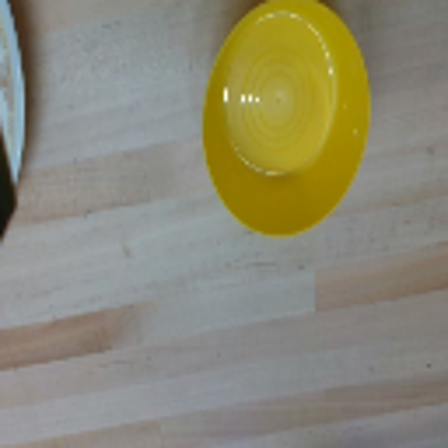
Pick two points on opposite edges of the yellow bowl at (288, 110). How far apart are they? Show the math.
Actual size ≈ 11.8 cm
Edges: (204, 117), (369, 117)
Size in the image = 369 - 204 = 165 px
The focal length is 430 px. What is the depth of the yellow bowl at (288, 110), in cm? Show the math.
Distance = focal length · actual size / size in the image = 430 · 11.8 / 165 = 30.8 cm
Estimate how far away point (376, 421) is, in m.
0.440
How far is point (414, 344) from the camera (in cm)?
40.9
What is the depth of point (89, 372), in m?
0.419
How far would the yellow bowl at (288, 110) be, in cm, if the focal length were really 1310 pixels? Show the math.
Distance = focal length · actual size / size in the image = 1310 · 11.8 / 165 = 93.7 cm
